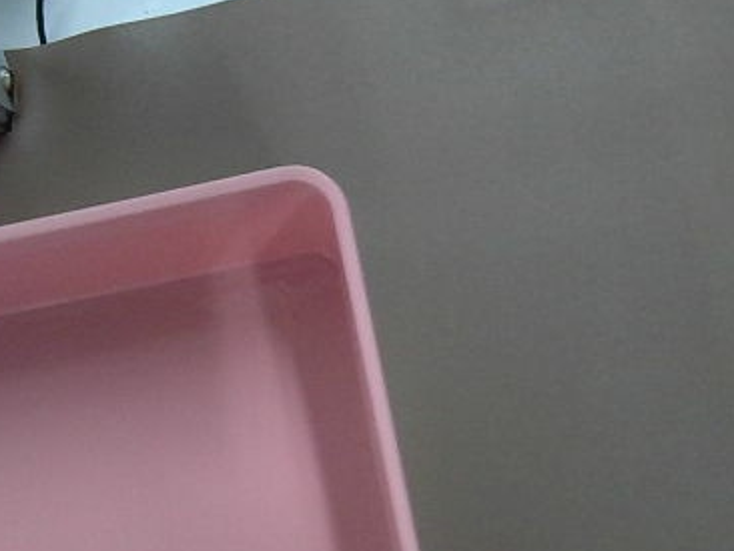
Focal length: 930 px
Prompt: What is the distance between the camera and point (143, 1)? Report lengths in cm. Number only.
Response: 47.1

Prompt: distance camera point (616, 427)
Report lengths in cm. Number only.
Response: 33.8

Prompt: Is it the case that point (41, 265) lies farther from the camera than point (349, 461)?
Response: no

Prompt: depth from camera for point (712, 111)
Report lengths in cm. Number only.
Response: 34.7

